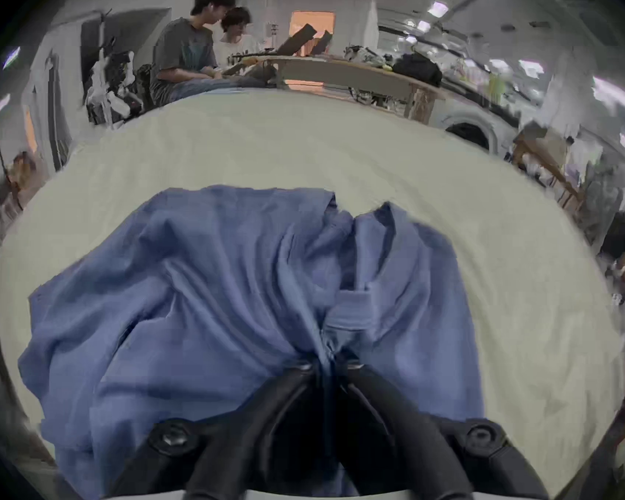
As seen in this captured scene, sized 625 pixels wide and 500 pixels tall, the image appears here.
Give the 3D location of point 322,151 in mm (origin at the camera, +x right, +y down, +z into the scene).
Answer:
(12, -126, 250)

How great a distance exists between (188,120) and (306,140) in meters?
0.256

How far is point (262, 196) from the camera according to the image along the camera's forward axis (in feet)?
0.583

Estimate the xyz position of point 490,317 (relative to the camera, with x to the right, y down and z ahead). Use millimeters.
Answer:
(148, 55, 126)

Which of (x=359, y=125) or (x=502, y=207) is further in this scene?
(x=359, y=125)

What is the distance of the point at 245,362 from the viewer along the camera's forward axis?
0.358 ft

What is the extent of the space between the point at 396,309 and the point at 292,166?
172mm

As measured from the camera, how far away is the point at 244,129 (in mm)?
277

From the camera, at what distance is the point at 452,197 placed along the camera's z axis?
236 mm

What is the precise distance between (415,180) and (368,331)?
21.1cm

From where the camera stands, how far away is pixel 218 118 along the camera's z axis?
0.318 meters

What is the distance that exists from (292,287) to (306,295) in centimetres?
1.1

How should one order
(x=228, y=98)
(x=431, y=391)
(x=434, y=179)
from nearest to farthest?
(x=431, y=391)
(x=434, y=179)
(x=228, y=98)

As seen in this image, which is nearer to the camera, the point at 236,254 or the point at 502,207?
the point at 236,254

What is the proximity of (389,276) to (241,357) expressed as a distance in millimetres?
112

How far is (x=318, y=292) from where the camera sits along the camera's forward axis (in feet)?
0.433

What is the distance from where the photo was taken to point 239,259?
13.6 cm

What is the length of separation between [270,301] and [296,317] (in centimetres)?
2.0

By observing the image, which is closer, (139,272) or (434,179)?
(139,272)

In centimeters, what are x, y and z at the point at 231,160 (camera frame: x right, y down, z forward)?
(-9.0, -10.0, 21.1)

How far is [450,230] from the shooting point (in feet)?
0.615

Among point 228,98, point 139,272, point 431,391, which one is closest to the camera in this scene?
point 431,391

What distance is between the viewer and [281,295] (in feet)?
0.420
